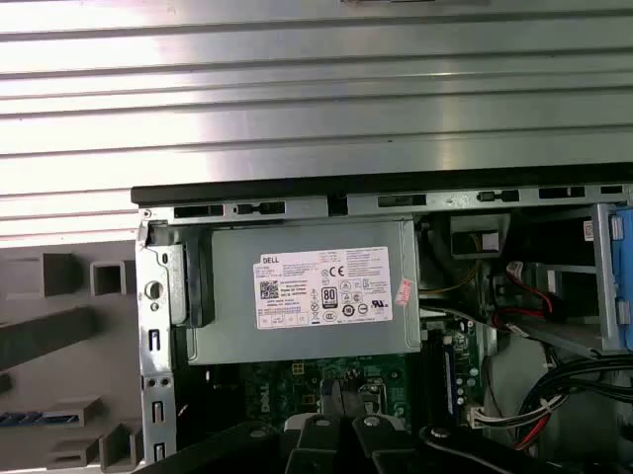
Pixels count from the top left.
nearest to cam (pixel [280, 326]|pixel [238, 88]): pixel [280, 326]
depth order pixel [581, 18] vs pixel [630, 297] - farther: pixel [581, 18]
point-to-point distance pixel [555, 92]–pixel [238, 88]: 31.7 centimetres
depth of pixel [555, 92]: 39.0 centimetres
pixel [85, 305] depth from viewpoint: 36.9 centimetres
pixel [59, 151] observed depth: 37.9 centimetres
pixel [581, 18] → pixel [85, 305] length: 56.5 centimetres
